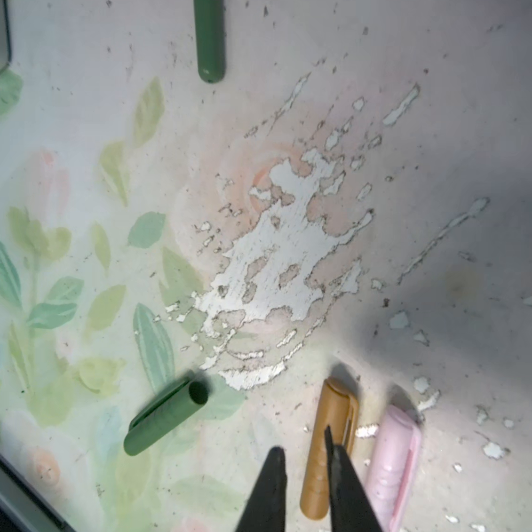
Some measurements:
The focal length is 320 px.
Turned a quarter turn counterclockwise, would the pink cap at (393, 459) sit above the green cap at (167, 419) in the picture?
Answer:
yes
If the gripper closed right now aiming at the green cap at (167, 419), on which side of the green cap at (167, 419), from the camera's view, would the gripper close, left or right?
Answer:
right
